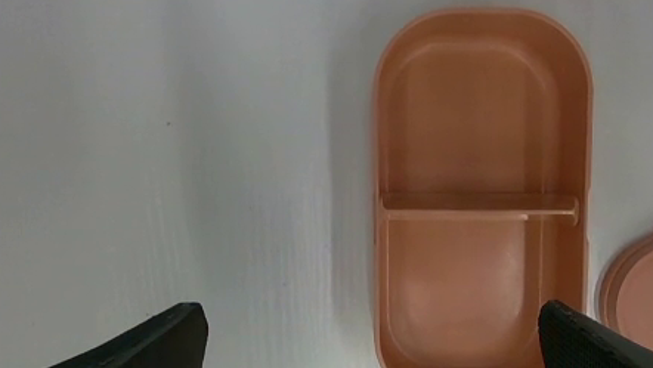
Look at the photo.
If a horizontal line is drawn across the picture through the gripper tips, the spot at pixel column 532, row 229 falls above it.
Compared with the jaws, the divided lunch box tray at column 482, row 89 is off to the right.
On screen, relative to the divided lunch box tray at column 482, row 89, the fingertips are lower.
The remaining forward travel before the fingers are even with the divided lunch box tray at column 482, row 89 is 0.173 m.
